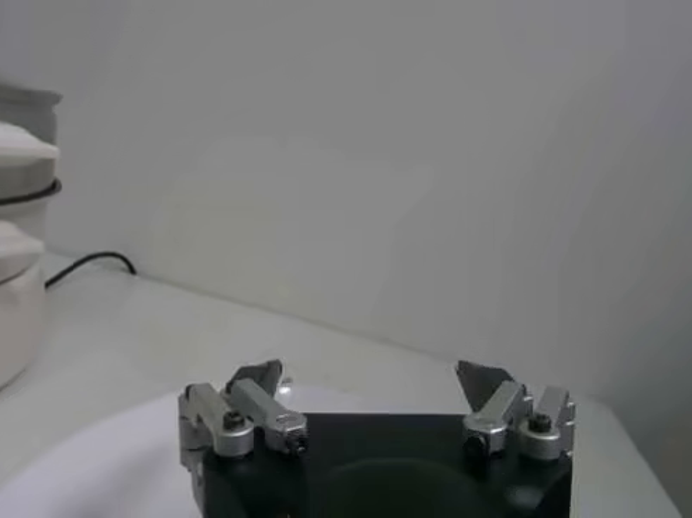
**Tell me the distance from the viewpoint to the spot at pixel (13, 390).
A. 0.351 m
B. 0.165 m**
A

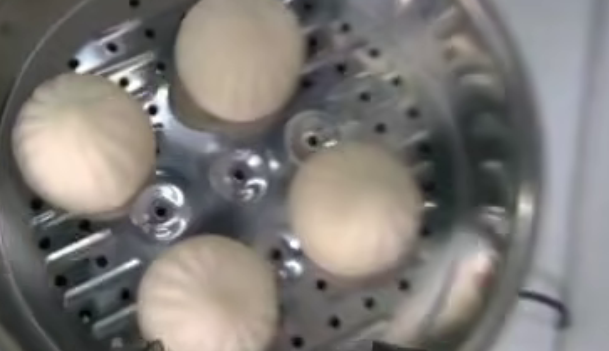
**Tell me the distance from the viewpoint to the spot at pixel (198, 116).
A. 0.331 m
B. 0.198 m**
A

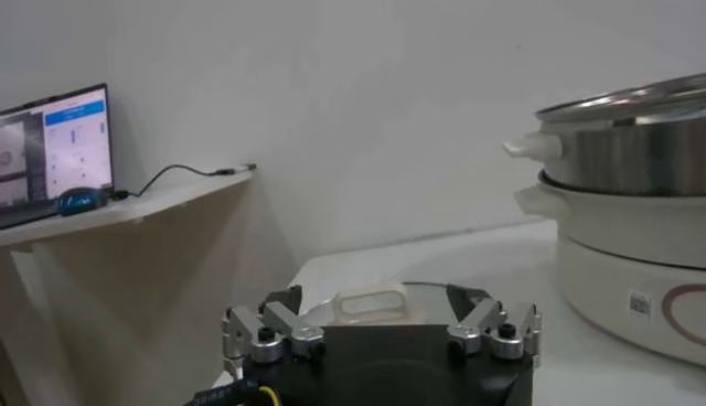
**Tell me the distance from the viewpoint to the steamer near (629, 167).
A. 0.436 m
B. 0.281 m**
B

